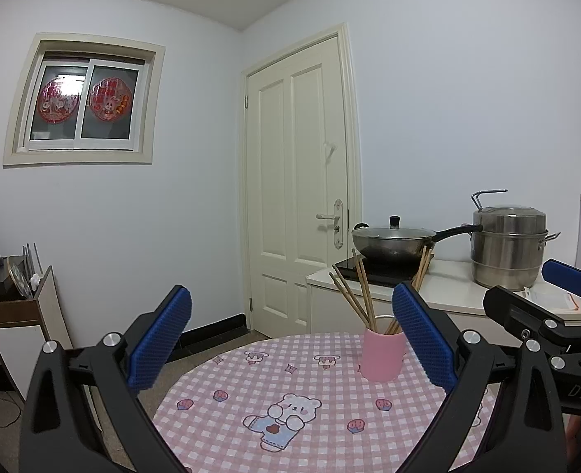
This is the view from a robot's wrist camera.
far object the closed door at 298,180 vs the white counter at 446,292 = closed door
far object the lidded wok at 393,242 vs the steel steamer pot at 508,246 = lidded wok
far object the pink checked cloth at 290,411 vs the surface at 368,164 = surface at 368,164
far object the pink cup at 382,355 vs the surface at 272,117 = surface at 272,117
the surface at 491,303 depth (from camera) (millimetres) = 101
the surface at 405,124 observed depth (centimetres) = 97.4
